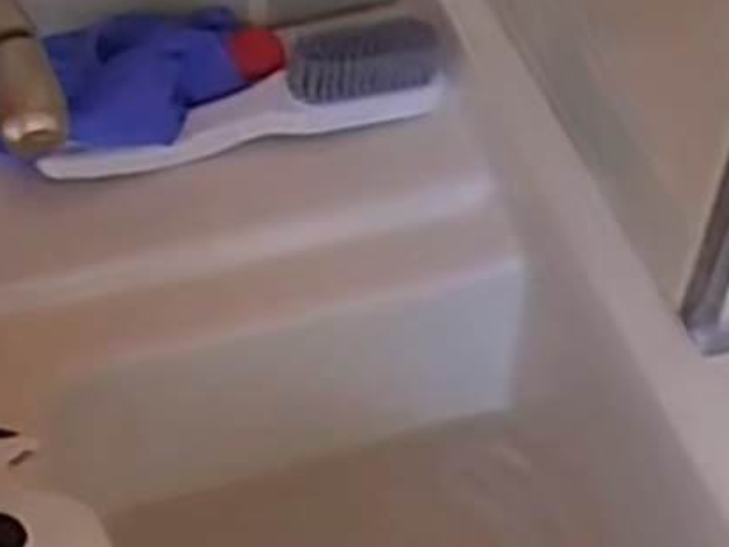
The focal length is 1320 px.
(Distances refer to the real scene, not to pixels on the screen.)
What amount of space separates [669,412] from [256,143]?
0.722 feet

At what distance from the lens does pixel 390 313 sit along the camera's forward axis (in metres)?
0.597

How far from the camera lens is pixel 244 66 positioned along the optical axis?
61.6 centimetres

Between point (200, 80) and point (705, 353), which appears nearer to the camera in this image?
point (705, 353)

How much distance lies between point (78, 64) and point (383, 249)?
0.532ft

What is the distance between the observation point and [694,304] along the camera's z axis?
1.672 feet

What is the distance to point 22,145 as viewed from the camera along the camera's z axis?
1.589 ft

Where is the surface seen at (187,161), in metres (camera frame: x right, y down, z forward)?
(-0.082, -0.052, 0.607)

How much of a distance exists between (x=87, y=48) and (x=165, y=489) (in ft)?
0.694

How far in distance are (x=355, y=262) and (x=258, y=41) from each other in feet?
0.399

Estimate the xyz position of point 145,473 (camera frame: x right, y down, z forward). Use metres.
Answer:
(-0.104, 0.096, 0.625)

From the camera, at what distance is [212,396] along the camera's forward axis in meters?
0.598

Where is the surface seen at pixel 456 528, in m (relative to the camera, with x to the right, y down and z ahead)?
(0.041, 0.117, 0.617)

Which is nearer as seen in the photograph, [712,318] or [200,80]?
[712,318]

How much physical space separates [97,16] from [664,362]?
302 millimetres

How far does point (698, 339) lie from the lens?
0.518 meters

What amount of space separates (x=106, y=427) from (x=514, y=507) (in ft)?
0.624

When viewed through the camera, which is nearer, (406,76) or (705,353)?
(705,353)

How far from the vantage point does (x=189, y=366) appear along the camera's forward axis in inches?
22.99

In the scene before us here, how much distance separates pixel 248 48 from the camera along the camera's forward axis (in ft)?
2.054

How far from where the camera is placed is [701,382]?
51.5 centimetres
